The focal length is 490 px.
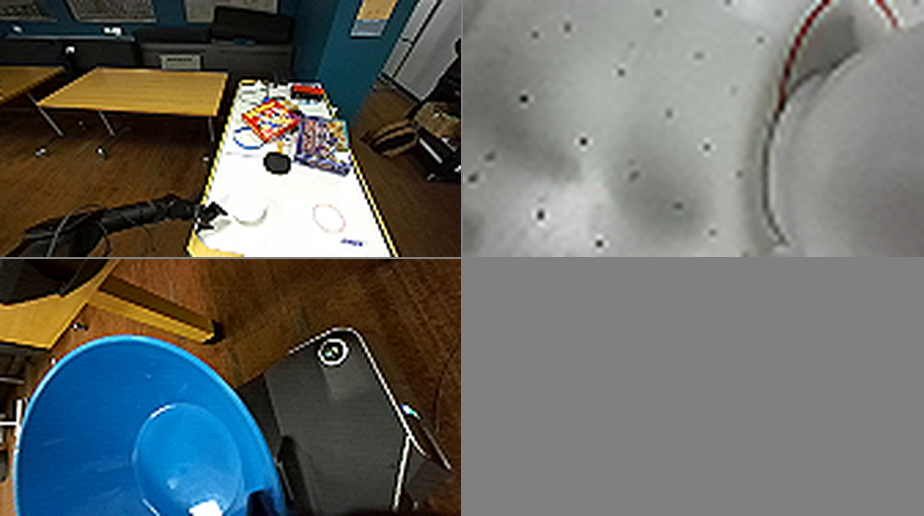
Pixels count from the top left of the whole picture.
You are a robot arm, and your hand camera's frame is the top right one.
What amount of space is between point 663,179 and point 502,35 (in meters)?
0.08

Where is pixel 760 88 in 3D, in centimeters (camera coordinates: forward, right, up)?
(21.3, 2.8, 1.8)

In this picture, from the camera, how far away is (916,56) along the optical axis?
17.2cm

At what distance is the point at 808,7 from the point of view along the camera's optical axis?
22.8cm

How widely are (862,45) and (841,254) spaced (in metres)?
0.13

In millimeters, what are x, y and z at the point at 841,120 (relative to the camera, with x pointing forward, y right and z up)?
(183, 52, 3)

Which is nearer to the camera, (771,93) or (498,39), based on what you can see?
(498,39)

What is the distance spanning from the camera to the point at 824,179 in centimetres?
18.2

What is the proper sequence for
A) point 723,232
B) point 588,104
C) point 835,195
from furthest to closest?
point 723,232 → point 835,195 → point 588,104

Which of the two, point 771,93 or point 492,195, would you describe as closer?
point 492,195

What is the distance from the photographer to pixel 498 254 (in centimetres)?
14.0

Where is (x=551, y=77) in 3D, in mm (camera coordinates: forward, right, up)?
(142, -43, 15)

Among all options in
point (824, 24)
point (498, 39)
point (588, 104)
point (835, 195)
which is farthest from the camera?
point (824, 24)

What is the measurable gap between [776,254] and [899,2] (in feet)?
0.52

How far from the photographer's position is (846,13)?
25.0 centimetres

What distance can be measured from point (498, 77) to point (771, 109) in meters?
0.12

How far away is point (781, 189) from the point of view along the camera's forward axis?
21.2 centimetres

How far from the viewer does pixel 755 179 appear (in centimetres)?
21.9

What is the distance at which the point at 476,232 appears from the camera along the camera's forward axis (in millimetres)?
134

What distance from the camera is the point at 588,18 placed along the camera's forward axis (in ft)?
0.49

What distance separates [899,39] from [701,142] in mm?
82

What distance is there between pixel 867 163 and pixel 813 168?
2.5cm
